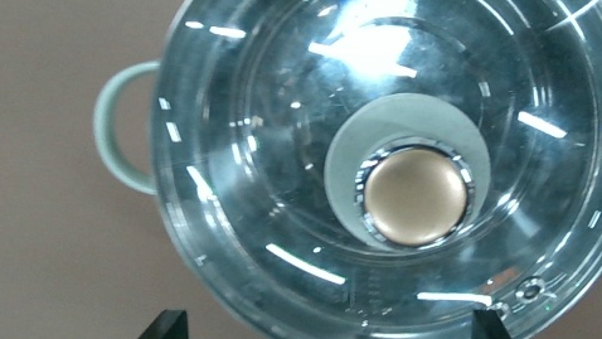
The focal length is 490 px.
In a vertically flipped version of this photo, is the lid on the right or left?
right
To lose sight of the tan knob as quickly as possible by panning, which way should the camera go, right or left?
left
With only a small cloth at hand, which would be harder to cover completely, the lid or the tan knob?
the lid
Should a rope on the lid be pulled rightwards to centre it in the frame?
no
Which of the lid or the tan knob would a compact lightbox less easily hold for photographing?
the lid
